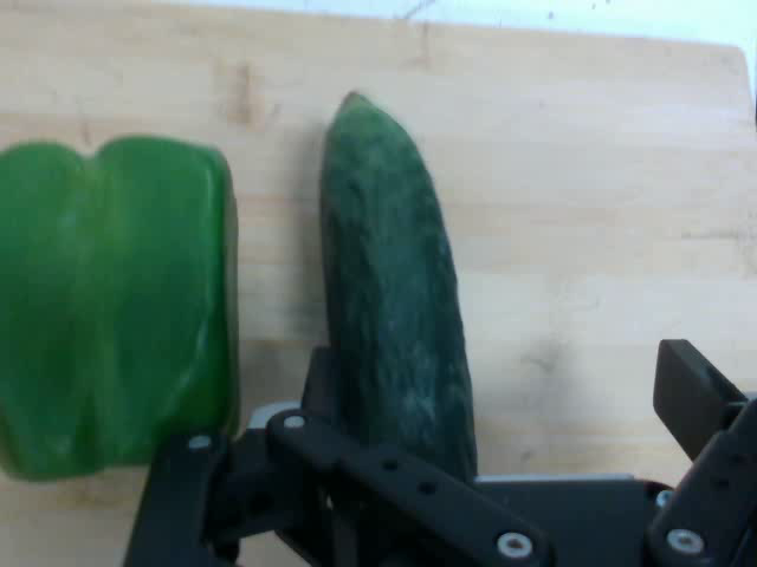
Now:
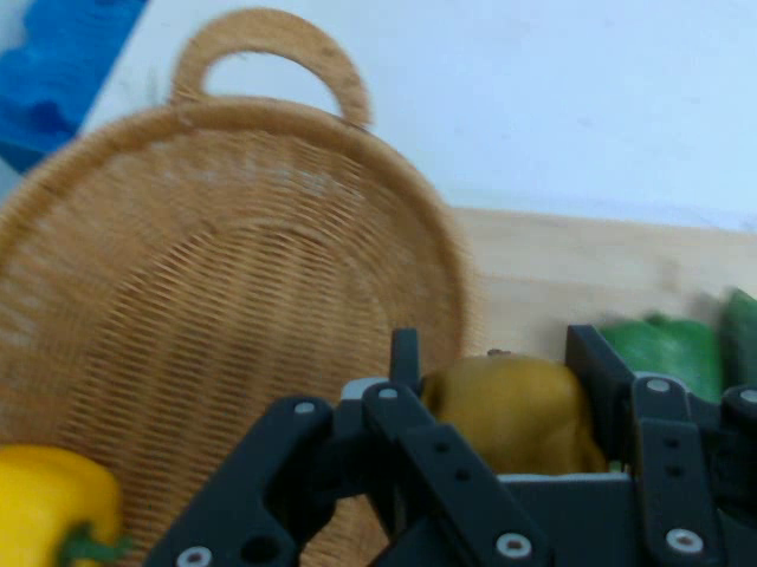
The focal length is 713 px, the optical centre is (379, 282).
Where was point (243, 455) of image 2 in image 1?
on the gripper
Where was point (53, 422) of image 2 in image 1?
out of view
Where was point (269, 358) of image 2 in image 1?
out of view
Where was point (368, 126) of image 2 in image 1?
out of view
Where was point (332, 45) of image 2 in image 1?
out of view
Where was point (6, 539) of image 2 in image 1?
out of view
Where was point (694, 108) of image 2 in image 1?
out of view
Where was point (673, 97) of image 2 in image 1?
out of view
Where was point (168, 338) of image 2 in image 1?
out of view
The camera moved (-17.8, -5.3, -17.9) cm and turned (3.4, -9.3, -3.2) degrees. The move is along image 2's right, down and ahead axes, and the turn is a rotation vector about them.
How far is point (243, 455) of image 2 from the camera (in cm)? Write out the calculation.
Match in image 1: it moves with the camera, so can't triangulate
Depth by eye ≈ 12.6 cm
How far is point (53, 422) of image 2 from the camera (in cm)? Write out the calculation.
Match in image 1: out of view, so can't triangulate
Depth by eye ≈ 40.1 cm
